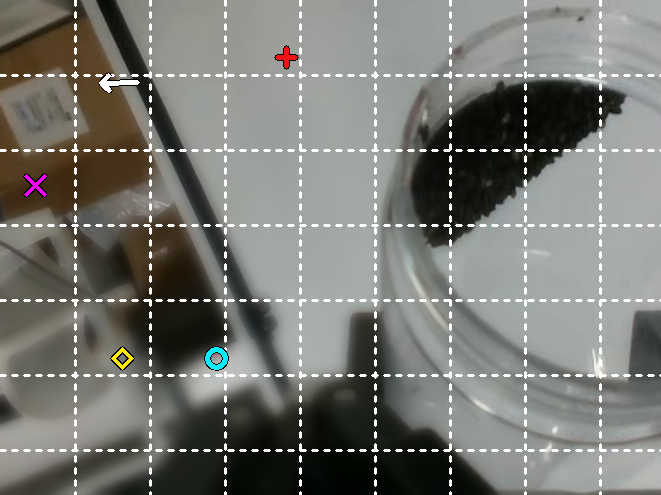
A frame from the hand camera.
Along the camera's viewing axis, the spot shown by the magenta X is 129 centimeters out.
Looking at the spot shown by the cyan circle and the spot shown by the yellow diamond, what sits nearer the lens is the spot shown by the cyan circle.
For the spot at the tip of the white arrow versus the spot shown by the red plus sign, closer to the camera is the spot shown by the red plus sign.
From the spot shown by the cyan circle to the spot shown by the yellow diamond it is 55 centimeters.
